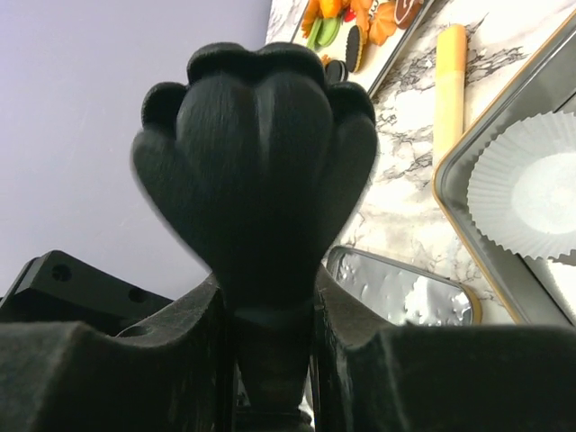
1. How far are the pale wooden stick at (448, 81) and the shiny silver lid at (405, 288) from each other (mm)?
Around 173 mm
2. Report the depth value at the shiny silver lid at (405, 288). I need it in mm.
Around 305 mm
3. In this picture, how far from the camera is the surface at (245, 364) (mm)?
Around 107 mm
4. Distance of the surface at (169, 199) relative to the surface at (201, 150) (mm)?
Around 13 mm
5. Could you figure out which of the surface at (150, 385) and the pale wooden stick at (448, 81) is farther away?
The pale wooden stick at (448, 81)
